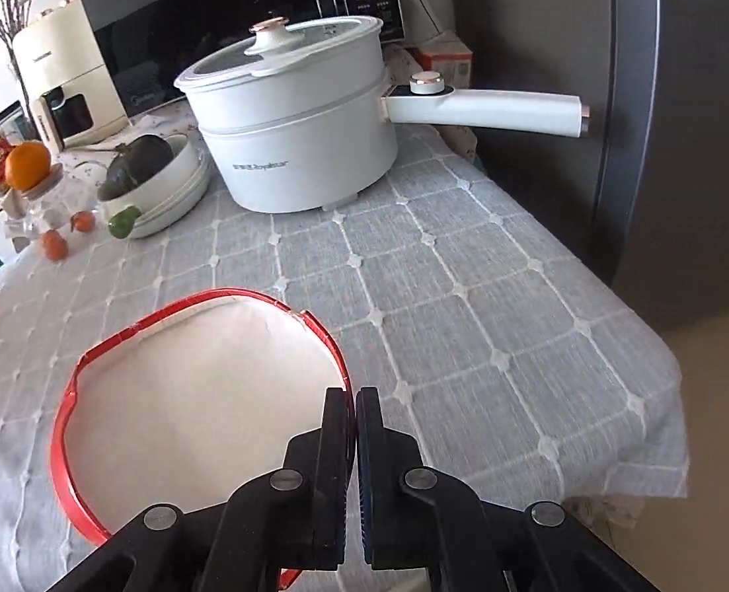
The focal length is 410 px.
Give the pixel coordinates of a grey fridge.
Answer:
[713,63]

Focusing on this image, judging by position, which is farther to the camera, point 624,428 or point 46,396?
point 46,396

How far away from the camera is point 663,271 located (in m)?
0.45

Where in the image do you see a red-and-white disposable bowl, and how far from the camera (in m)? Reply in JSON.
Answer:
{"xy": [197, 393], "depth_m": 0.145}

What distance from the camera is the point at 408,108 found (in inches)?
14.87

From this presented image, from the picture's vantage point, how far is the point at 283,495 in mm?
71

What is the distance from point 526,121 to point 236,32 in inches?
16.51

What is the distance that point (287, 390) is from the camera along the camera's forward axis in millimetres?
140

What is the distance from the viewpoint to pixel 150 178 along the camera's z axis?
45.7 centimetres

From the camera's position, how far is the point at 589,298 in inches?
11.35

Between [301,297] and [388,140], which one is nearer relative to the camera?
[301,297]

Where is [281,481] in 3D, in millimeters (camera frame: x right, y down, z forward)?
(-17, 38, 76)

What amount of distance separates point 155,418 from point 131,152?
0.45 meters

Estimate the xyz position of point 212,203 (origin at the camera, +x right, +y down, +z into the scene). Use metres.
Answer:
(-0.201, -0.123, 0.504)

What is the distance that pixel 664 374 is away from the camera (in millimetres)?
230

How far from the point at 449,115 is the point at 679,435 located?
0.35 meters

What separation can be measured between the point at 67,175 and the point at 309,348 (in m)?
0.59

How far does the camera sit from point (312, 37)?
0.37 meters

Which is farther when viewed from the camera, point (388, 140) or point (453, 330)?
point (388, 140)
